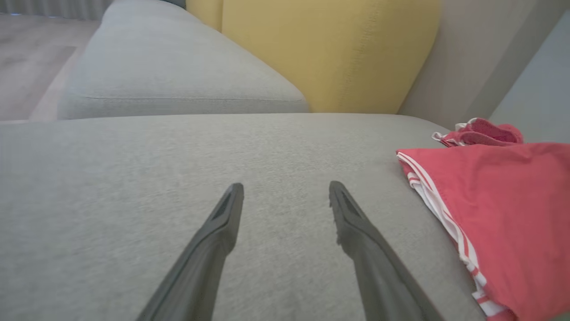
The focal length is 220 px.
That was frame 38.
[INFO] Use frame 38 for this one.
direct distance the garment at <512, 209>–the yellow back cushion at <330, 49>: 53 cm.
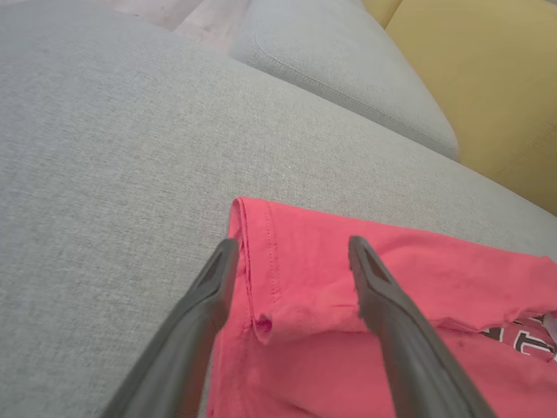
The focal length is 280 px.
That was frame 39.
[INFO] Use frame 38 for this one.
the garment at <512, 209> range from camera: 20 cm.
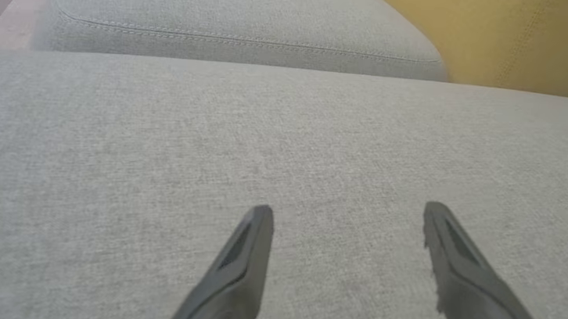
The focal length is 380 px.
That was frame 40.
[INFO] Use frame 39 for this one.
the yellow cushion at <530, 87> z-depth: 59 cm.
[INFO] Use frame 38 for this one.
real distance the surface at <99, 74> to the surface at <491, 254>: 63 cm.
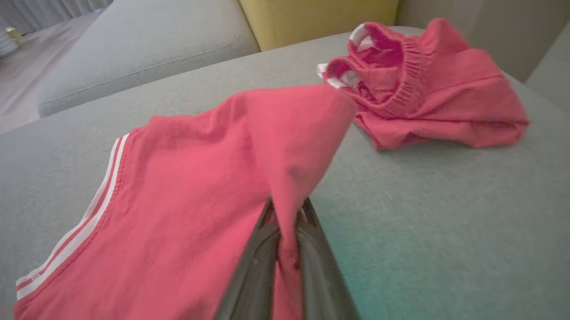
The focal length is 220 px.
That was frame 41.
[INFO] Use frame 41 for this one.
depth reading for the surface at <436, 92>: 18 cm.
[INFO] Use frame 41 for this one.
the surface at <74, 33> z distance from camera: 212 cm.
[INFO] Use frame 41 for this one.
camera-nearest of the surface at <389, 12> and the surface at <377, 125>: The surface at <377, 125>.
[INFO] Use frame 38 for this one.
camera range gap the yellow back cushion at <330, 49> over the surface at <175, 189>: 41 cm.
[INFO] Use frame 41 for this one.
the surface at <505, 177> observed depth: 17 cm.
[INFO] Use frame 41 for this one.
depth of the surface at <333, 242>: 16 cm.
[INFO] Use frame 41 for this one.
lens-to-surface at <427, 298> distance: 13 cm.
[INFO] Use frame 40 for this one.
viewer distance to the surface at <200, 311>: 7 cm.
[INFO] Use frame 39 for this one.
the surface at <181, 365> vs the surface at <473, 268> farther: The surface at <473, 268>.
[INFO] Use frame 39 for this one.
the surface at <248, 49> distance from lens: 54 cm.
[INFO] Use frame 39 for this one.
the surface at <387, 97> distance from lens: 59 cm.
